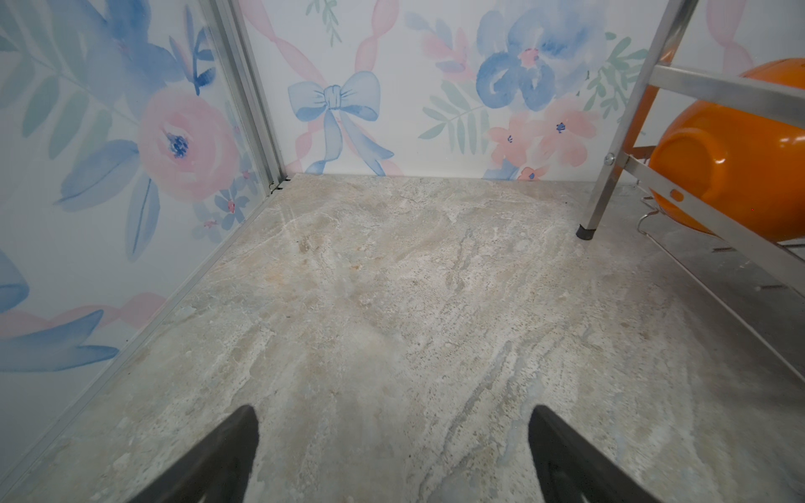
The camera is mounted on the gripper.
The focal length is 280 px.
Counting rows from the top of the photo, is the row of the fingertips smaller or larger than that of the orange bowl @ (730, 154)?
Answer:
larger
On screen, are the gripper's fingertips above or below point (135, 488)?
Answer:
above
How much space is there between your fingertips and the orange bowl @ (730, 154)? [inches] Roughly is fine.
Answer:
approx. 10 inches
